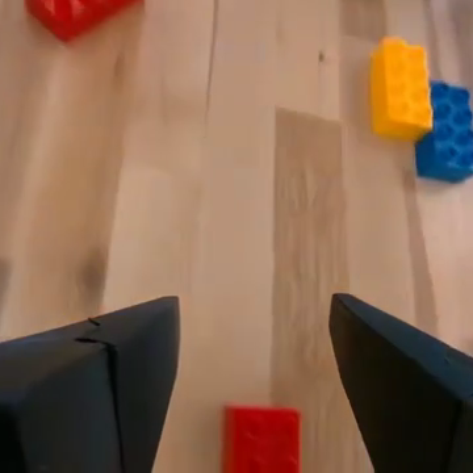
The yellow block at (401, 103) has a width of 3.6 centimeters.
Measured end to end, the yellow block at (401, 103) is approximately 6.8 centimeters.
